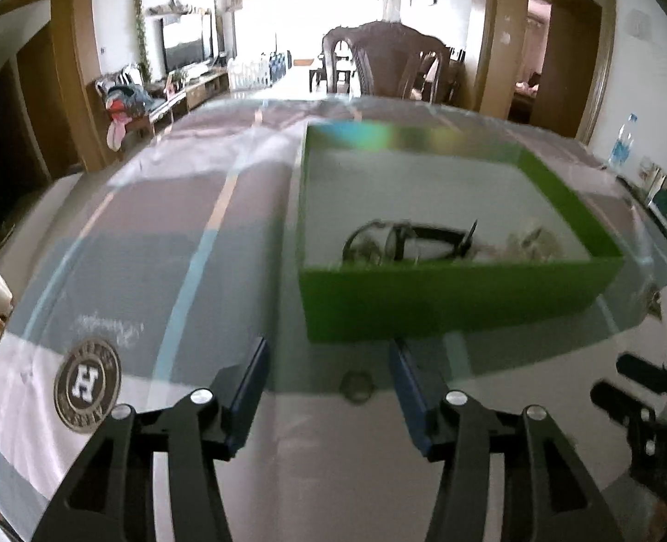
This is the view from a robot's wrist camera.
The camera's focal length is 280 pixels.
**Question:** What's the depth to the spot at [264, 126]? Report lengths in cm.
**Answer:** 44.3

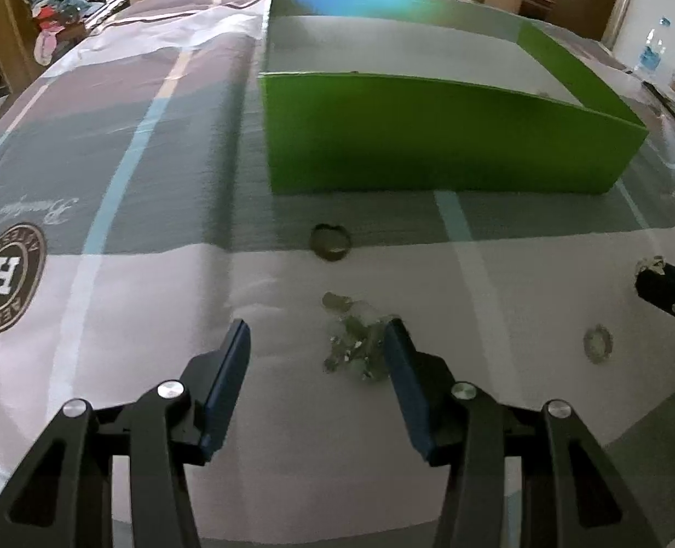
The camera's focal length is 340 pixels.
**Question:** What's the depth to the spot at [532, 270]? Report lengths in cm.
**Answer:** 17.1

